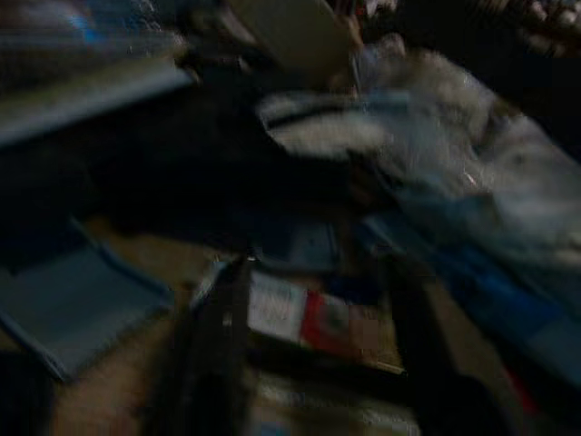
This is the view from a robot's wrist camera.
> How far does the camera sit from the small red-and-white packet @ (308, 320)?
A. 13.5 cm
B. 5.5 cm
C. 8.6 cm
A
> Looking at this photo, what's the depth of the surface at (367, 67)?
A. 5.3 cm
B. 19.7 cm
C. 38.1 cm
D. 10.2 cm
B
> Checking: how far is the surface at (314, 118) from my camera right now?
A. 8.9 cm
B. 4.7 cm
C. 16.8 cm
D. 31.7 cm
C
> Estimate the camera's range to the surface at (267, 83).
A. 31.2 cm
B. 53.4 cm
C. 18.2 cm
C
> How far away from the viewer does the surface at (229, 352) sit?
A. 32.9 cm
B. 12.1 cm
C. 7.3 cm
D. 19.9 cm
C
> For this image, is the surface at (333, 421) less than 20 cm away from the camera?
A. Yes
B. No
A
